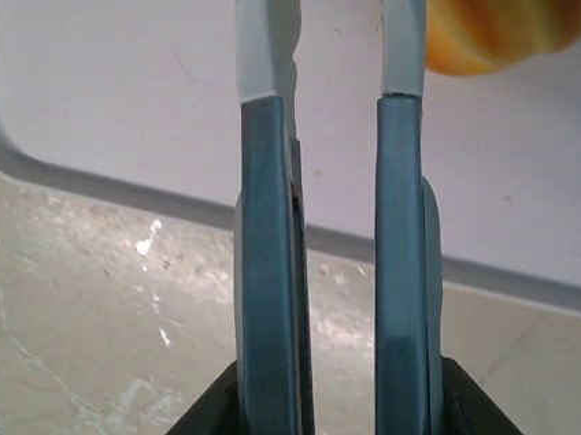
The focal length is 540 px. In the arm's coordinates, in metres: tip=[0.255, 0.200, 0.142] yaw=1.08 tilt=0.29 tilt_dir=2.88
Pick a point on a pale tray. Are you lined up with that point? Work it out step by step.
Pale tray: at (102, 43)
Spot straight below the gripper: (342, 386)
Error right in the picture ≈ -0.108 m
Error up in the picture ≈ 0.074 m
Picture right, in the arm's axes = (cos(yaw), sin(yaw)) = (cos(1.08), sin(1.08)) = (0.471, 0.882)
Picture up, in the arm's axes = (-sin(yaw), cos(yaw)) = (-0.882, 0.471)
Move = error right × picture right + error up × picture up = -0.108 × (0.471, 0.882) + 0.074 × (-0.882, 0.471) = (-0.116, -0.060) m
Target = tip + move = (0.255, 0.200) + (-0.116, -0.060) = (0.139, 0.140) m
Distance to move = √((-0.116)² + (-0.060)²) = 0.131 m
Lined up (within 0.02 m)? 0.131 ≥ 0.02, so no
